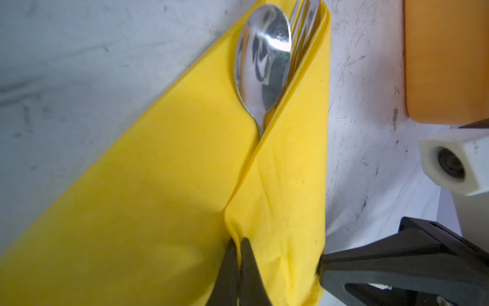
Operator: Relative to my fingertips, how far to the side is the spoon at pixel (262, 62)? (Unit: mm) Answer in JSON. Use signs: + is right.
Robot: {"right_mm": 12}
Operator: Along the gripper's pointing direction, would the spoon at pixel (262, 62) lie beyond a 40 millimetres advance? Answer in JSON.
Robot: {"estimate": false}
